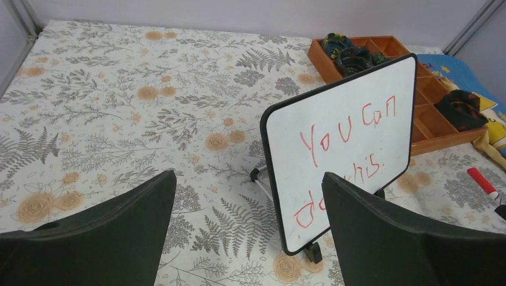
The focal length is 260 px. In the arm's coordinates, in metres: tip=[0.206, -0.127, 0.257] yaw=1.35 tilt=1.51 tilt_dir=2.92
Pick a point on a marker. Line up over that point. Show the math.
Marker: at (473, 172)
Going straight down, the gripper lands at: (228, 268)
Gap right in the image: about 0.340 m
Gap up in the image: about 0.115 m
Image right, in the arm's axes = (cos(yaw), sin(yaw)) = (cos(1.35), sin(1.35)) = (0.219, 0.976)
Image up, in the arm's axes = (-sin(yaw), cos(yaw)) = (-0.976, 0.219)
Move = gap right * image right + gap up * image up = 0.340 * (0.219, 0.976) + 0.115 * (-0.976, 0.219) = (-0.038, 0.357) m
Goal = tip + move = (0.206, -0.127) + (-0.038, 0.357) = (0.168, 0.230) m
Length of the move = sqrt((-0.038)^2 + 0.357^2) = 0.359 m
Lined up to begin with (within 0.02 m)? 0.359 >= 0.02, so no
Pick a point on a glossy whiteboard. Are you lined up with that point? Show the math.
Glossy whiteboard: at (336, 130)
Going straight down, the gripper lands at: (228, 268)
Gap right in the image: about 0.120 m
Gap up in the image: about 0.136 m
Image right, in the arm's axes = (cos(yaw), sin(yaw)) = (cos(1.35), sin(1.35)) = (0.219, 0.976)
Image up, in the arm's axes = (-sin(yaw), cos(yaw)) = (-0.976, 0.219)
Move = gap right * image right + gap up * image up = 0.120 * (0.219, 0.976) + 0.136 * (-0.976, 0.219) = (-0.106, 0.147) m
Goal = tip + move = (0.206, -0.127) + (-0.106, 0.147) = (0.100, 0.020) m
Length of the move = sqrt((-0.106)^2 + 0.147^2) = 0.181 m
Lined up (within 0.02 m)? 0.181 >= 0.02, so no
